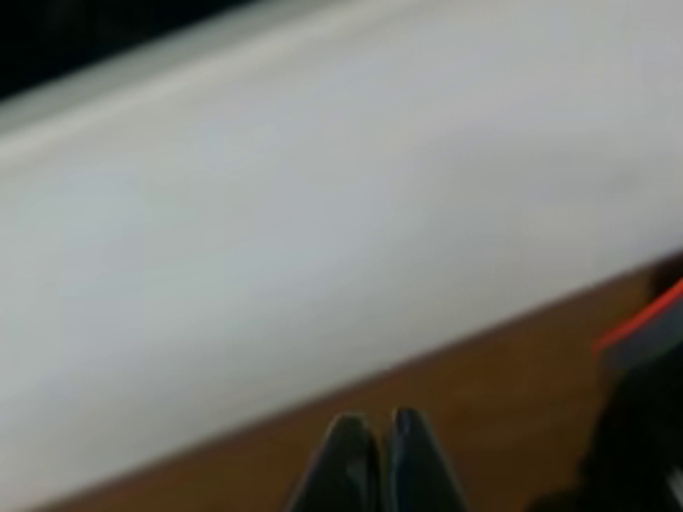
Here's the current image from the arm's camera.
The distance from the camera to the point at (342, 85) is 60.0 cm.
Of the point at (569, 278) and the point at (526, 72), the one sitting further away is the point at (569, 278).
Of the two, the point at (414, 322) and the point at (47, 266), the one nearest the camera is the point at (47, 266).
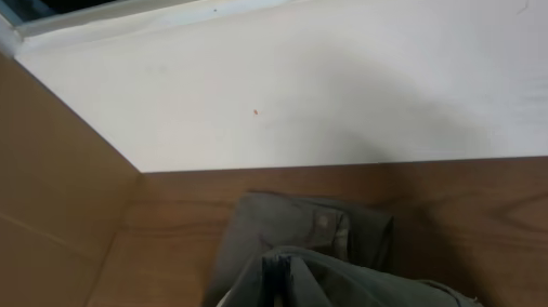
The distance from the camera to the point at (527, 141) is 54.8 cm.
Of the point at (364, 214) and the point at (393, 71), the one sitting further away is the point at (364, 214).
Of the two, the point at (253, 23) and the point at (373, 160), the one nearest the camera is the point at (253, 23).
